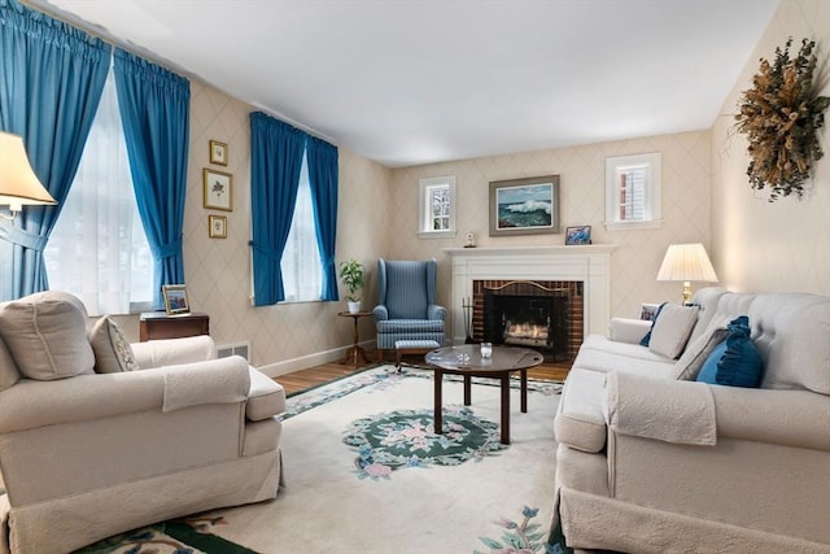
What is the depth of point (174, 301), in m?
3.106
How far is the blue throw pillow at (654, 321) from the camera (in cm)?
341.1
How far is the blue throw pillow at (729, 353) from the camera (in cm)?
158.7
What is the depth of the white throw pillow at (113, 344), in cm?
178.5
